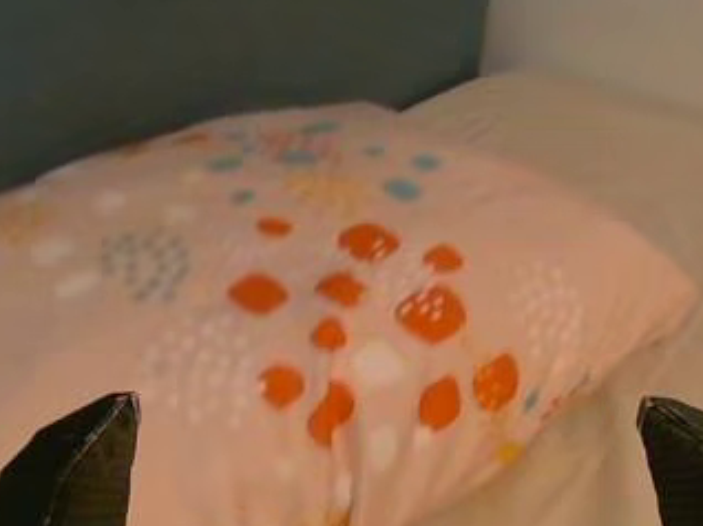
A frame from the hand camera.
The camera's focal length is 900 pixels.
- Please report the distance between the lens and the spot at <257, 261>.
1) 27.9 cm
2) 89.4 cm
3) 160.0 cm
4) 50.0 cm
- 4
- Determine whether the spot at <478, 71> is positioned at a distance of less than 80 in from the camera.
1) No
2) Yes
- 2
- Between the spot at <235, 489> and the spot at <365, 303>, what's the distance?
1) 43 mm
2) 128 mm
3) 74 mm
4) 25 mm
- 2
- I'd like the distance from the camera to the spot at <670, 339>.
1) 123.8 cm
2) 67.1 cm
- 2
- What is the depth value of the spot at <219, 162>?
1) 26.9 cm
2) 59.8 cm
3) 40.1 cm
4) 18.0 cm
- 2
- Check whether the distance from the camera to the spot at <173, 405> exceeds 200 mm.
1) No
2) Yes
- 2
